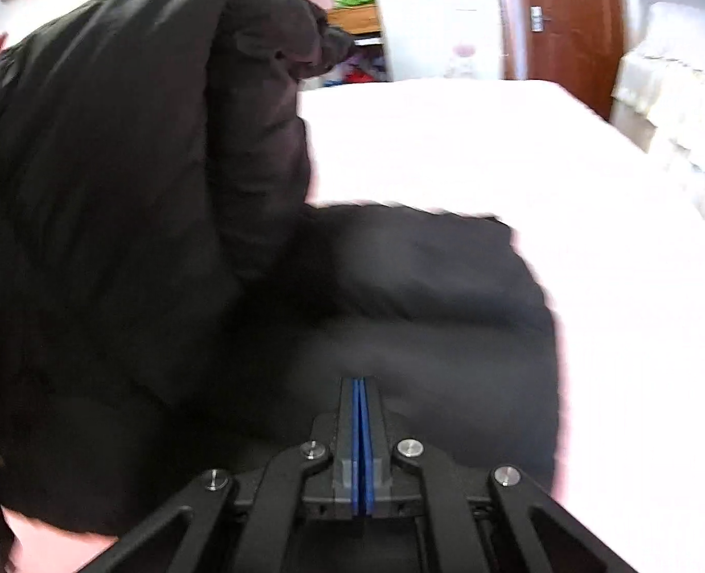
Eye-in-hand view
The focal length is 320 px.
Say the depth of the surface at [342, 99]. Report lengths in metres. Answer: About 0.883 m from the camera.
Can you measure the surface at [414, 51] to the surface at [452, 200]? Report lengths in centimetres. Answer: Around 165.8 cm.
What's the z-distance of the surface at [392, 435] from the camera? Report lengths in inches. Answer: 3.4 in.
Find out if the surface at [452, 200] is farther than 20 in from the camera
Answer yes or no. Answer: no
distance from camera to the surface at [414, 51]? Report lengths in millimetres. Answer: The surface at [414, 51] sits about 1420 mm away.
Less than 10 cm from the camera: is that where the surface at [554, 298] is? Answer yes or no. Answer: no
